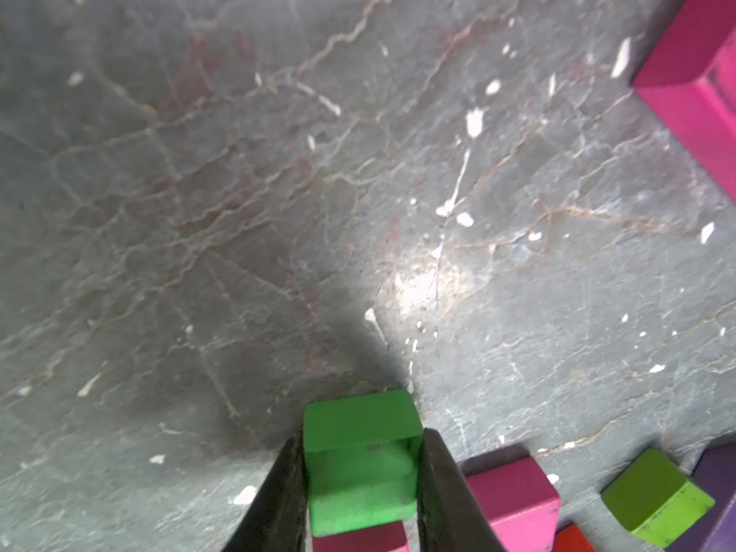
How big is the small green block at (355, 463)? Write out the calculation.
Physical size ≈ 2.8 cm
Edge pixels: (305, 472), (420, 453)
Size in the image = √((420 - 305)² + (472 - 453)²) = 117 px
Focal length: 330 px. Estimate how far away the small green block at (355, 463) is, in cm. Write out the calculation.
Distance = focal length · physical size / size in the image = 330 · 2.8 / 117 = 7.9 cm
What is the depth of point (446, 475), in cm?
7.4
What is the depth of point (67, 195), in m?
0.06
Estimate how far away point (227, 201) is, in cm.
6.8
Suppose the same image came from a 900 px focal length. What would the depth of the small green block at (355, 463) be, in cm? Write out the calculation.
Distance = focal length · physical size / size in the image = 900 · 2.8 / 117 = 21.5 cm
